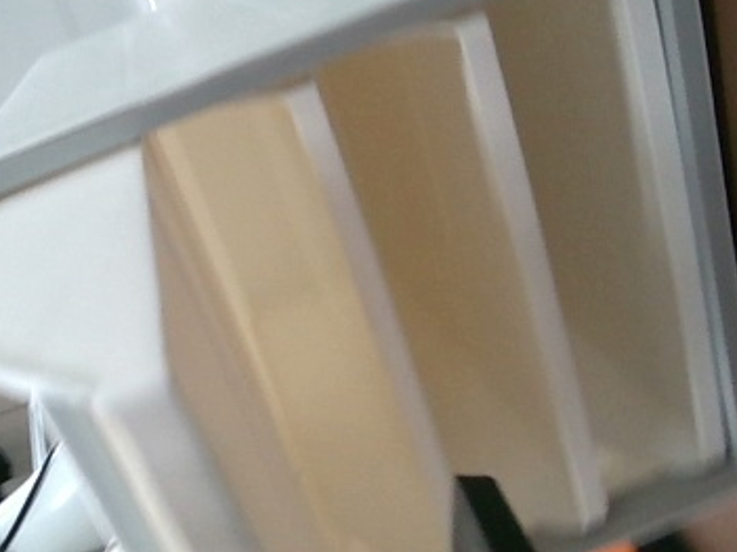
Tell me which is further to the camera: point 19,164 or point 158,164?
point 158,164

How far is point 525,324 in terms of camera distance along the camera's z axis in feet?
1.20

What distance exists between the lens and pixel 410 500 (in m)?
0.39

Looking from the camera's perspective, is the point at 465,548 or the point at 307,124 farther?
the point at 307,124

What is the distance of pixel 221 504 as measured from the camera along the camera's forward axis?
0.20 metres

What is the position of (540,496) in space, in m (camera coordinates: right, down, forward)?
(0.083, 0.108, 0.423)

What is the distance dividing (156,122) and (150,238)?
0.06 meters

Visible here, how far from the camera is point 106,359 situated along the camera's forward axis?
0.18 m

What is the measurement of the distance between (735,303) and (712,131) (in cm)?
8.2

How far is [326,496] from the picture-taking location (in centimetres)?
38.7

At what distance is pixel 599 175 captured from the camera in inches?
14.42

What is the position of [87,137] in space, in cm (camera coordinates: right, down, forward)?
(-9.8, -4.8, 27.0)

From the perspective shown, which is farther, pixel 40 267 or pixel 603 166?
pixel 603 166

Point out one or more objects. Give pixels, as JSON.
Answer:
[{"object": "drawer", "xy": [429, 330]}]

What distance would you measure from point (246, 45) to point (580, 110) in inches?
5.63

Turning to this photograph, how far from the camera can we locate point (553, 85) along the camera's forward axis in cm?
33.7

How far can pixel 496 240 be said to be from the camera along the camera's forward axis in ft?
1.15

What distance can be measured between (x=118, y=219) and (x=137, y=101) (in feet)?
0.17
